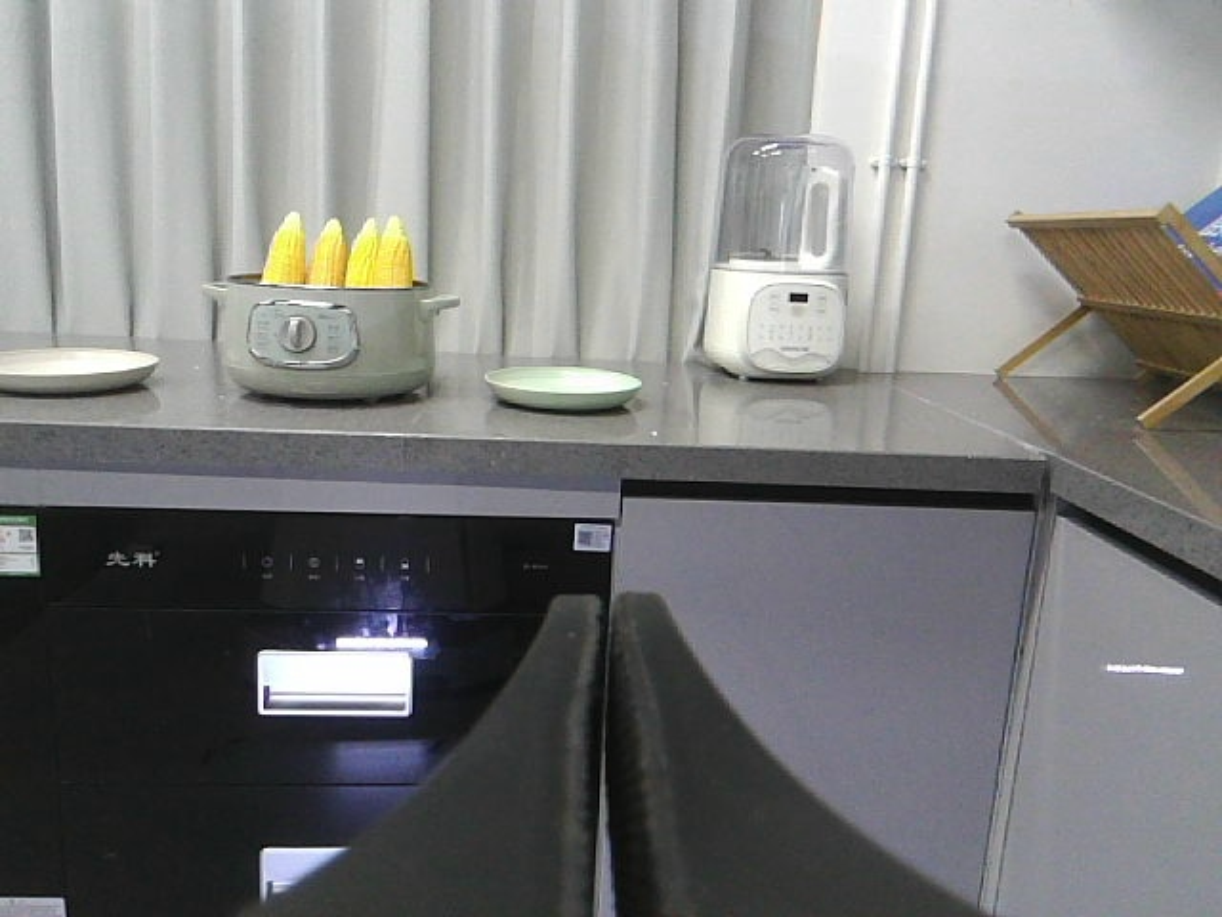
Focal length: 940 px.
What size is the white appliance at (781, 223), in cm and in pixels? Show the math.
Real span ≈ 36.9 cm
Opposite edges: (771, 377), (787, 139)
Apparent span = √((787 - 771)² + (377 - 139)²) = 239 px
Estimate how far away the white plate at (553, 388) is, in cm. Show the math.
Real span ≈ 17.1 cm
Opposite edges: (493, 388), (638, 388)
Apparent span = 638 - 493 = 145 px
Distance = focal length · real span / apparent span = 940 · 17.1 / 145 = 110.9 cm
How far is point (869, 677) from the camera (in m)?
1.012
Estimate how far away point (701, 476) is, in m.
0.954
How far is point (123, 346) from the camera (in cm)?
144.5
